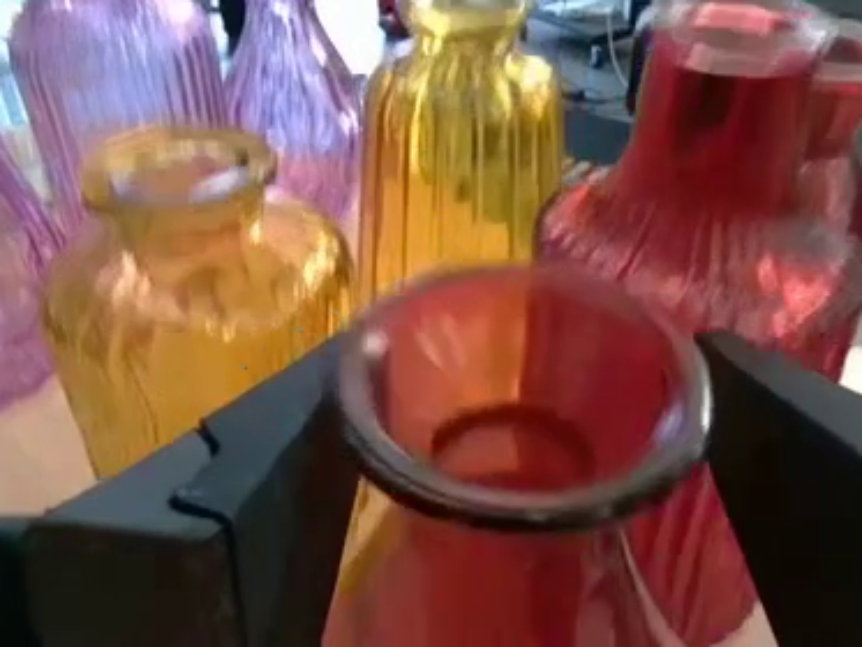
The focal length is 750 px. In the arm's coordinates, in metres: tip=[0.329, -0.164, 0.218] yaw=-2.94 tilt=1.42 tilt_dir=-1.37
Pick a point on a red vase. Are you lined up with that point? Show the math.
Red vase: at (518, 451)
Where the gripper would land if lowered vertically: (539, 361)
Gap right in the image ≈ -0.003 m
Gap up in the image ≈ -0.016 m
Image right, in the arm's axes = (cos(yaw), sin(yaw)) = (cos(-2.94), sin(-2.94)) = (-0.980, -0.200)
Image up, in the arm's axes = (-sin(yaw), cos(yaw)) = (0.200, -0.980)
Move = gap right × image right + gap up × image up = -0.003 × (-0.980, -0.200) + (-0.016) × (0.200, -0.980) = (0.000, 0.016) m
Target = tip + move = (0.329, -0.164) + (0.000, 0.016) = (0.329, -0.148) m
Distance to move = √(0.000² + 0.016²) = 0.016 m
Lined up (within 0.02 m)? 0.016 < 0.02, so yes
